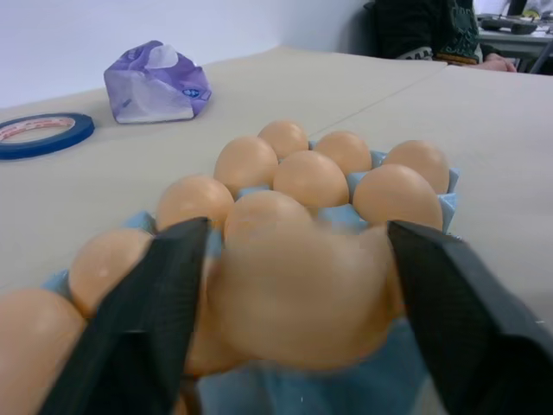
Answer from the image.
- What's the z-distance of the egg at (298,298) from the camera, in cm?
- 8.2 centimetres.
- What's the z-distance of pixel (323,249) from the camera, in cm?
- 8.5 centimetres.
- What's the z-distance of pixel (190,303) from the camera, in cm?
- 7.7 centimetres.
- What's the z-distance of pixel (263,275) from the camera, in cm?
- 8.5 centimetres.
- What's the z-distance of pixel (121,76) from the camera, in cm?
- 40.5 centimetres.
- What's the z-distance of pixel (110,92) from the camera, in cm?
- 41.1 centimetres.
